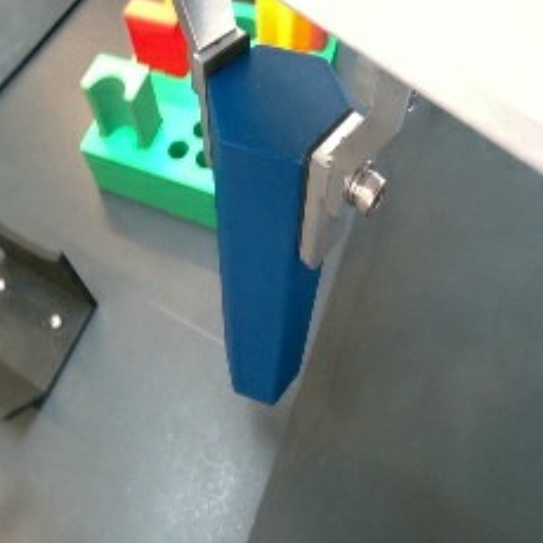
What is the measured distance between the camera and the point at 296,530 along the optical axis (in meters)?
0.249

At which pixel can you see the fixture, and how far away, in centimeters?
(20,317), 35.0 centimeters

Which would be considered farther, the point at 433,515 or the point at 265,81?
the point at 433,515

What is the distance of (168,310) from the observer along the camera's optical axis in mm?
360

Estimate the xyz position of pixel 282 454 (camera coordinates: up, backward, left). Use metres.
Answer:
(-0.110, -0.296, -0.008)

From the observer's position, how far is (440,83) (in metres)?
0.067

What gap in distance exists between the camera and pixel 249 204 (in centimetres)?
12.5

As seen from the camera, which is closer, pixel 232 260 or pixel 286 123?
pixel 286 123

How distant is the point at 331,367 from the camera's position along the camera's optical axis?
30.3 centimetres

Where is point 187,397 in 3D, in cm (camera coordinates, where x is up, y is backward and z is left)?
(-8.5, -32.7, 7.5)

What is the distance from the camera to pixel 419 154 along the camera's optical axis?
35.7cm

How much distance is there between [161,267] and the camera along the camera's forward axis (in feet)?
1.241

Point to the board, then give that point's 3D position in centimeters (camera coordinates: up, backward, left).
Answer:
[152,171], at (7.6, -36.3, 12.0)

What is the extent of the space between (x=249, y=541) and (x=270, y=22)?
331 mm

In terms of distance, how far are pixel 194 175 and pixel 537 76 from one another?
1.071 ft

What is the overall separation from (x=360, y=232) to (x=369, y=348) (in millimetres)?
114

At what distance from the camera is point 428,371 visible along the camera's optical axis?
0.236 m

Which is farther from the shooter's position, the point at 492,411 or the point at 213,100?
the point at 492,411

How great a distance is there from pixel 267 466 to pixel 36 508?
0.192 metres
